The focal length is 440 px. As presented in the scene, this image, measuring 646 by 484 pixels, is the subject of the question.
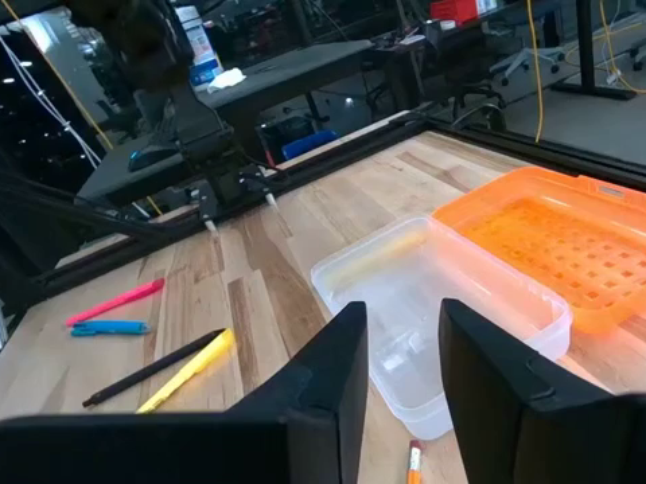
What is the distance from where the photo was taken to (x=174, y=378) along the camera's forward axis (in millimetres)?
407

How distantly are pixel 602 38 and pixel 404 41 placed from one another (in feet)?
6.501

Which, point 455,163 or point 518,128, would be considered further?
point 518,128

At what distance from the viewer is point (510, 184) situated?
0.476 metres

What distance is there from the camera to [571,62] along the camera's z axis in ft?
11.464

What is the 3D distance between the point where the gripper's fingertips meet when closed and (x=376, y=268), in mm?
348

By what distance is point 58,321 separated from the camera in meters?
0.630

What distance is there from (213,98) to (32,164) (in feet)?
9.679

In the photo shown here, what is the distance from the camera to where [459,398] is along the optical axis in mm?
83

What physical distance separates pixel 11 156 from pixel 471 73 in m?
3.575

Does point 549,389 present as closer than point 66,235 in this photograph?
Yes

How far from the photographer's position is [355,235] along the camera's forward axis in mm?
535

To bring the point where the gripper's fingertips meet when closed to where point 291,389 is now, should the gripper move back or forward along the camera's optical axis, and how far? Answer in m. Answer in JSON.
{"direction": "back", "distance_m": 0.045}

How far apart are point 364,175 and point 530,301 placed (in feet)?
1.403

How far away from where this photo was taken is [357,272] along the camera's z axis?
1.493 feet

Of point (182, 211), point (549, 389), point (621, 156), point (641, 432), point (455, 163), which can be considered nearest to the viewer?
point (641, 432)

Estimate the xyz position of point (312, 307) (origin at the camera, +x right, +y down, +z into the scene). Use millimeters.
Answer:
(-9, 65, 438)

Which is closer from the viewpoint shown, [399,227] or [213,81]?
[399,227]

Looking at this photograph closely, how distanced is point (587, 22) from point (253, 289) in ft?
11.213

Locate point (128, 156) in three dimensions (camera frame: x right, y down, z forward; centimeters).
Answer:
(-53.5, -23.7, 124.7)

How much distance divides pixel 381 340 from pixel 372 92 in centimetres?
334.6

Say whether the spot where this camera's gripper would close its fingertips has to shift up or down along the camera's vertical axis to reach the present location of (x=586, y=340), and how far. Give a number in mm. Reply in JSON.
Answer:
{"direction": "down", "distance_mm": 49}

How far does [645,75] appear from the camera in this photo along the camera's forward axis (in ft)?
9.653

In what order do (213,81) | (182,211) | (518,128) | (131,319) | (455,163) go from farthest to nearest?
(518,128)
(213,81)
(182,211)
(455,163)
(131,319)

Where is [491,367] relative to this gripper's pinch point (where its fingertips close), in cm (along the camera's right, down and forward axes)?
(0.7, 0.2, -4.1)

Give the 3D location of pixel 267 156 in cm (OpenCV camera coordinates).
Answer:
(-13.4, -20.9, 108.0)

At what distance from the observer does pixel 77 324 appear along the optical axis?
57.6 centimetres
